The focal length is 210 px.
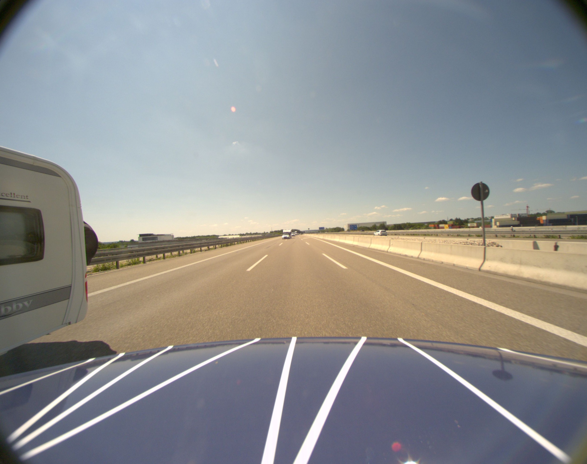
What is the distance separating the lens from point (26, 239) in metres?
2.35

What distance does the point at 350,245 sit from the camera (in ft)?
73.5

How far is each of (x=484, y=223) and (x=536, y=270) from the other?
3.30 m

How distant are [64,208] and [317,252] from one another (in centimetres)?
1435

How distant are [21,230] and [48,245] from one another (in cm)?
34

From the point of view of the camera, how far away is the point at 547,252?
7.18 m

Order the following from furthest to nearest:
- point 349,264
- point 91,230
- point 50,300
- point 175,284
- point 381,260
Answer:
point 381,260 → point 349,264 → point 175,284 → point 91,230 → point 50,300

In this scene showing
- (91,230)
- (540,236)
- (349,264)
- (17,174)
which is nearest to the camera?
(17,174)

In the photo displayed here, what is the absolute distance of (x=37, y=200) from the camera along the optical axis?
7.98 feet

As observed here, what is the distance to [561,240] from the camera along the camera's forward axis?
18295 mm

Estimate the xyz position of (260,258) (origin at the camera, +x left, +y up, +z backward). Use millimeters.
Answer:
(2288, -1604, -13650)

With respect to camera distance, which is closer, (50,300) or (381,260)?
(50,300)

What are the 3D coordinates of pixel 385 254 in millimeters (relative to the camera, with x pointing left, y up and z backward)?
(-6078, -1333, -13765)

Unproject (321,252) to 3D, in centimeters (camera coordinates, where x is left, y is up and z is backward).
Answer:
(-216, -144, -1636)

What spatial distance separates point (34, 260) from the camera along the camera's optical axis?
2.43 metres

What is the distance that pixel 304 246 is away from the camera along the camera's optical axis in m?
23.4

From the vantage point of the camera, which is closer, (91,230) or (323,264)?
(91,230)

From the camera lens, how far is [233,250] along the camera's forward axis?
22.2 metres

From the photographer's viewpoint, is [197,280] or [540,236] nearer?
[197,280]

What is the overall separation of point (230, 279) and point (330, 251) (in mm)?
10745

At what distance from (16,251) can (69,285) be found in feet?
2.35

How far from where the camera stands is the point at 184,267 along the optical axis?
36.7ft

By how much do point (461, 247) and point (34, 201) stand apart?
487 inches
